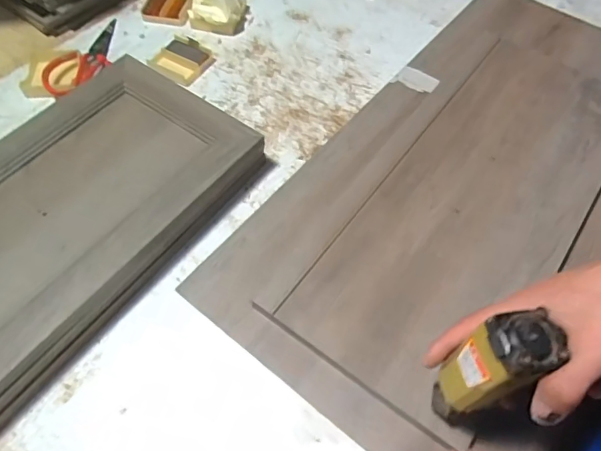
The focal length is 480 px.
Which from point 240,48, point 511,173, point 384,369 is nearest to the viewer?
point 384,369

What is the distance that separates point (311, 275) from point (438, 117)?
0.289 m

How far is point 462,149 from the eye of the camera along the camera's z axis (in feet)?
1.917

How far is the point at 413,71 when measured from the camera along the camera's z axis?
0.679m

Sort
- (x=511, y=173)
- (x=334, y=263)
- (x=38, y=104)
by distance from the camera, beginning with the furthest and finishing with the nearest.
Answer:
(x=38, y=104), (x=511, y=173), (x=334, y=263)

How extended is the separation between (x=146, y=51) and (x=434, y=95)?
0.426 metres

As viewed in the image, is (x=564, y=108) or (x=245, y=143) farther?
(x=564, y=108)

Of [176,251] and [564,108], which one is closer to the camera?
[176,251]

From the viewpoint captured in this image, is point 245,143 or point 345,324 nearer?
point 345,324

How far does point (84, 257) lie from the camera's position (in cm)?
46.4

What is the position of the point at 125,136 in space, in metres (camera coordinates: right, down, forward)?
(-0.206, -0.105, 0.561)

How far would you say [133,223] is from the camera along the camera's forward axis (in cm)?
49.6

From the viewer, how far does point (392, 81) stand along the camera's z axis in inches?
26.45

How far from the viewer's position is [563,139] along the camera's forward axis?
1.967 feet

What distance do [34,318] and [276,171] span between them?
0.305 meters

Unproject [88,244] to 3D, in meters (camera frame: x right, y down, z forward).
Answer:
(-0.218, 0.019, 0.488)

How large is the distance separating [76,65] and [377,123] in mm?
431

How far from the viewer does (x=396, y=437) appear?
42.8 cm

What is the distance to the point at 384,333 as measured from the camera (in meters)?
0.454

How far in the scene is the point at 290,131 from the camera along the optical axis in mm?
626

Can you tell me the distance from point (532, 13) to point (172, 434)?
78.4 centimetres

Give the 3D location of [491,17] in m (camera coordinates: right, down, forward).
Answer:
(0.296, -0.322, 0.738)

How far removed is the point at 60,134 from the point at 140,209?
0.473 feet
